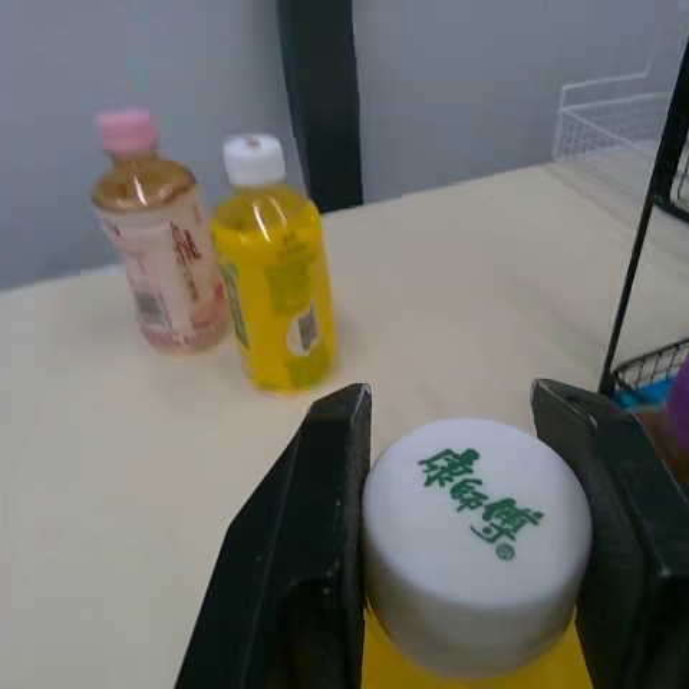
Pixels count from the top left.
[request] If the yellow juice bottle located at (266, 230) and the white cap located at (477, 513) were swept rightward together in the camera's view, which of the yellow juice bottle located at (266, 230) or the white cap located at (477, 513) would be at the back, liable to be bumped from behind? Answer in JSON.
[reply] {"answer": "the yellow juice bottle"}
[request] Were this image turned on its side counterclockwise, would the yellow juice bottle located at (266, 230) be shown below or above the white cap located at (477, 513)? Answer in JSON.
[reply] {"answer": "below"}
